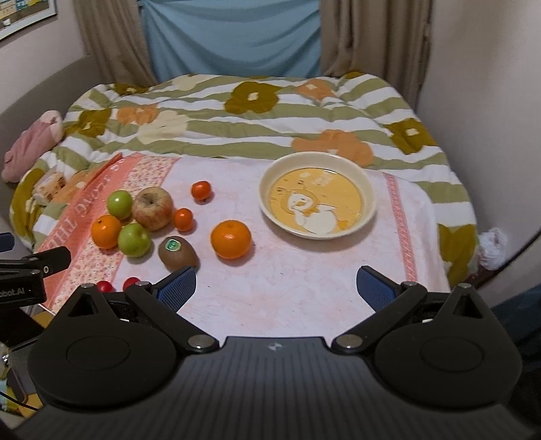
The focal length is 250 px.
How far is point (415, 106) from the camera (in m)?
1.297
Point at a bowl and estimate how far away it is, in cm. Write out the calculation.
Pixel: (325, 199)
Edge pixels: (259, 195), (374, 195)
Size in the image = 374 - 259 = 115 px
Actual size: about 19.3 cm
Distance from the camera = focal length * actual size / size in the image = 250 * 19.3 / 115 = 42.0 cm
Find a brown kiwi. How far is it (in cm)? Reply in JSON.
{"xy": [175, 253], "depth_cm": 32.9}
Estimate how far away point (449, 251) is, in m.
0.575
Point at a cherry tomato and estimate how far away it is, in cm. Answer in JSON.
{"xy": [202, 190], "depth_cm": 42.6}
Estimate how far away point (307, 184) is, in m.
0.453
